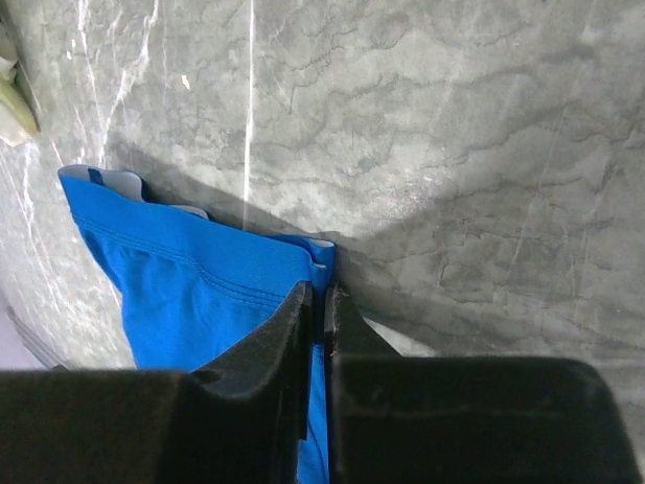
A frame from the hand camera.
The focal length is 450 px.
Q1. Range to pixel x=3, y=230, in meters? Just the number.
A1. 0.503

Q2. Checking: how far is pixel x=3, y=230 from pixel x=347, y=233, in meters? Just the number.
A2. 0.508

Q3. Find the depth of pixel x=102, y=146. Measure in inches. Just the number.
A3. 9.2

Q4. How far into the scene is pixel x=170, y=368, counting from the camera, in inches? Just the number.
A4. 9.8

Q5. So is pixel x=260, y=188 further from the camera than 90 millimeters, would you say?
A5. yes

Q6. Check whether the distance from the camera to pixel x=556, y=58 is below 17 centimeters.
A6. yes

